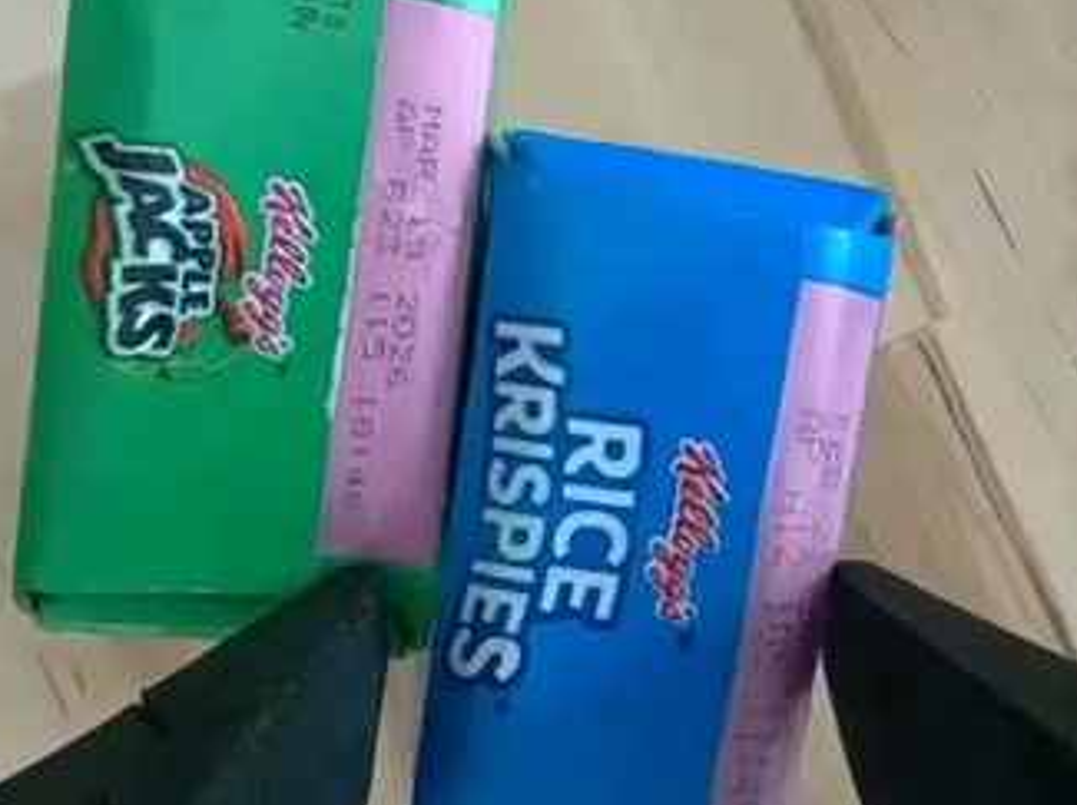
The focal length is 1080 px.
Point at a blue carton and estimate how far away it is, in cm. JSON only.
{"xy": [644, 491], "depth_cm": 10.1}
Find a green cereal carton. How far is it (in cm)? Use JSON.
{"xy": [266, 322], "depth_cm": 10.0}
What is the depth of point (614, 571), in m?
0.10
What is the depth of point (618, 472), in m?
0.10
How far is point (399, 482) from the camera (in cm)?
10.2
